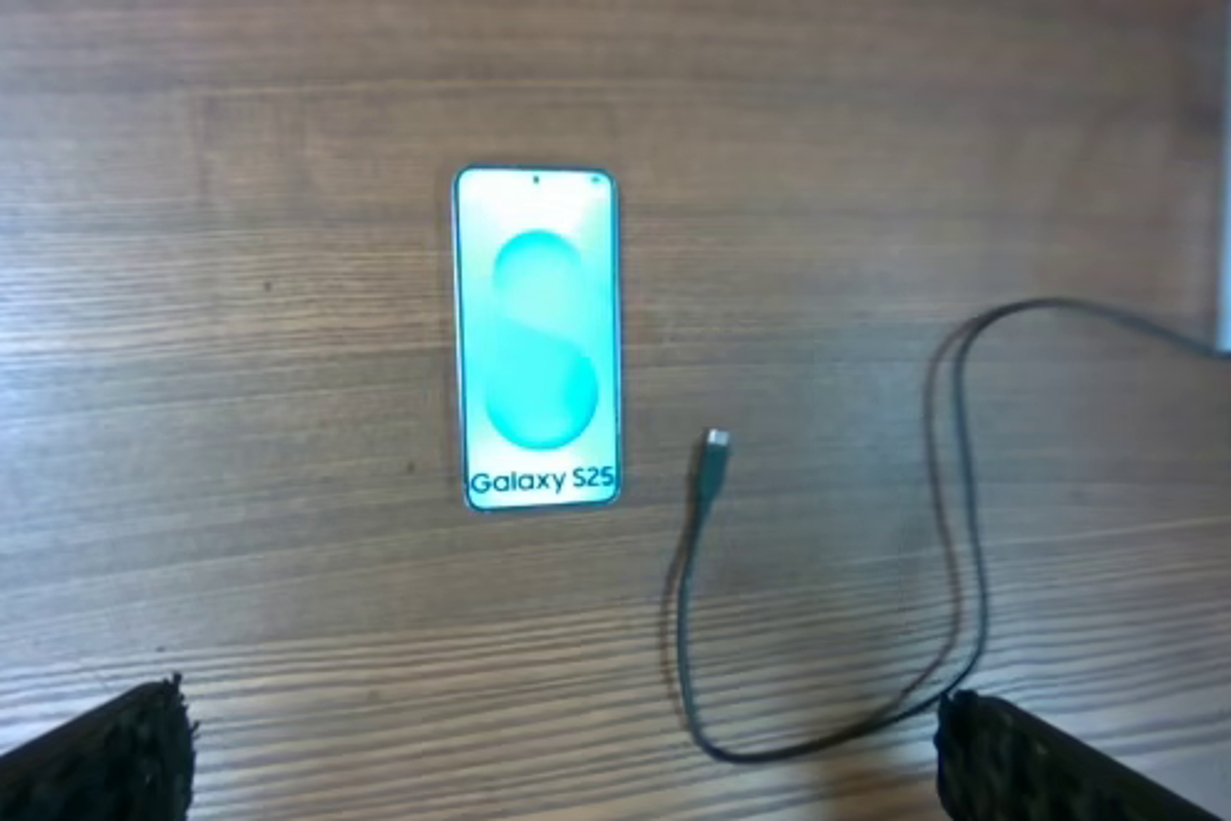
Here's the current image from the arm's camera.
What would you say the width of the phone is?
69 mm

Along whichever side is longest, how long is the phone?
143 mm

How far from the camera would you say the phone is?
341 mm

